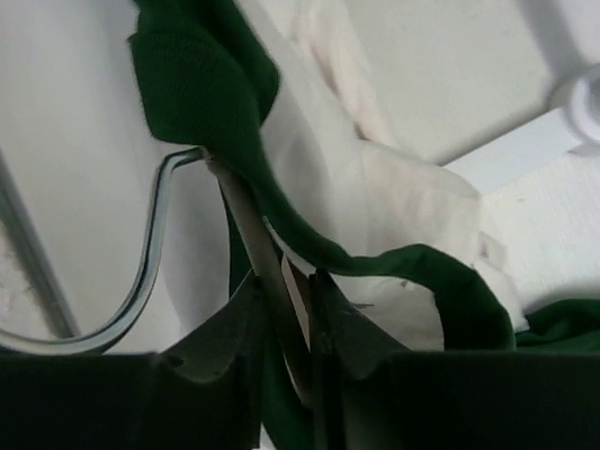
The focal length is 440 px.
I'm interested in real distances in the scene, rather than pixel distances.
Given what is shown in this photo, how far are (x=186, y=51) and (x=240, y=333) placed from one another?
70 millimetres

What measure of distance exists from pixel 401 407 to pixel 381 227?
211 mm

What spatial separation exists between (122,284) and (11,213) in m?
0.099

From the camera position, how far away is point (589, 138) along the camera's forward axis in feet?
0.932

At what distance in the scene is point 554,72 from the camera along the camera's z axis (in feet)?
1.012

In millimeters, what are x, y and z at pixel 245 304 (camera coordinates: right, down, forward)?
(-13, 19, 109)

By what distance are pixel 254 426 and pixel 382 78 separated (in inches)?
10.78

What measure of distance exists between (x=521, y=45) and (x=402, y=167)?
14.6 centimetres

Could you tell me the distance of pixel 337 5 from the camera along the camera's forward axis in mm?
287

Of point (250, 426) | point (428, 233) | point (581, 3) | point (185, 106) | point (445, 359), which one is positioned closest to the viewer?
point (445, 359)

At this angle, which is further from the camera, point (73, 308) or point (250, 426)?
point (73, 308)

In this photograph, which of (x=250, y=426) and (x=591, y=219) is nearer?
(x=250, y=426)

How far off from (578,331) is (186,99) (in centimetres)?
29.6

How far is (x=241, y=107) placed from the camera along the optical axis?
0.114 meters

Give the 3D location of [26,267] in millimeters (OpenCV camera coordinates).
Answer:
(-201, 31, 321)

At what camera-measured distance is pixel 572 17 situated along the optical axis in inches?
12.08

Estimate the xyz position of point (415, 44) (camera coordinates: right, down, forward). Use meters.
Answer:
(0.082, -0.128, 0.310)

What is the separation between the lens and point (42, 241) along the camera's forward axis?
0.323 meters

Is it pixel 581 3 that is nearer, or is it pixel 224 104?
pixel 224 104

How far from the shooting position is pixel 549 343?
11.29 inches

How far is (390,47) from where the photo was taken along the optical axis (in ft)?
1.019

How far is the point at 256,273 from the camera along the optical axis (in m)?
0.134

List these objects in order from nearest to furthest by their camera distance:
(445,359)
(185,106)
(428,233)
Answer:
(445,359)
(185,106)
(428,233)
